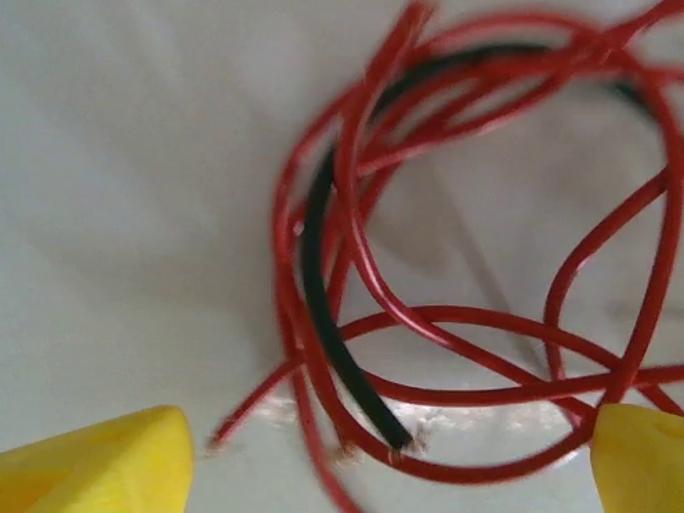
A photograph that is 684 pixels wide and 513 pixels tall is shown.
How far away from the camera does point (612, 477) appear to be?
8.5 cm

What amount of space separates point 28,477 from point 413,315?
6.4 centimetres

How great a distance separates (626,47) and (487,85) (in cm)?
2.8

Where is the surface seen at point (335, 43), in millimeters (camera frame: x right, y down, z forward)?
(-1, -40, 100)

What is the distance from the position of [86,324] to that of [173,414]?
32 millimetres

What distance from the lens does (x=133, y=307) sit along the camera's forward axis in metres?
0.110

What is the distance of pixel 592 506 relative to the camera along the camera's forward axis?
0.406 ft

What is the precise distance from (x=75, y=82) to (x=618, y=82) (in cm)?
10.3

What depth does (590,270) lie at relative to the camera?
111mm

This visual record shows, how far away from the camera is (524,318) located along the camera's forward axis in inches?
4.20

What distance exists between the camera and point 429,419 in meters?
0.117

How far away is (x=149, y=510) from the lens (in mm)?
84

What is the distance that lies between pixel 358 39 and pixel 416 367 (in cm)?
6.7

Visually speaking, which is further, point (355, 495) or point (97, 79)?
point (355, 495)

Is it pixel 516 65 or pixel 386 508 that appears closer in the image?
pixel 516 65

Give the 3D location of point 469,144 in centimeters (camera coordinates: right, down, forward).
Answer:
(2.5, -2.2, 10.4)

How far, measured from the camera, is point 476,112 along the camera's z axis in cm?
10.3

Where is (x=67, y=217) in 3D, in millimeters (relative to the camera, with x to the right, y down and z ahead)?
(-52, -7, 106)

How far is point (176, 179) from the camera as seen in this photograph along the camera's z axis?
0.343ft
